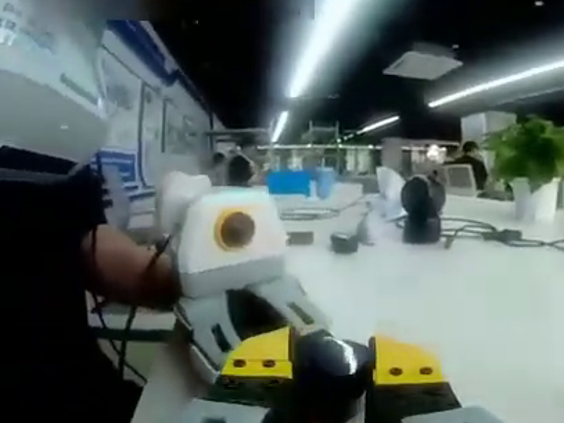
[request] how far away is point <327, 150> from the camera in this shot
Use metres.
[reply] 5.21
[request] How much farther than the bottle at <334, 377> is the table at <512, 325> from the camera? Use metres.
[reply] 0.11
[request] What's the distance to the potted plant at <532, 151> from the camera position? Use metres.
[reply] 0.54
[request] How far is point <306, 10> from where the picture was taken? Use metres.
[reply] 2.52
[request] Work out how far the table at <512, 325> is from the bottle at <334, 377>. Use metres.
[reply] 0.23
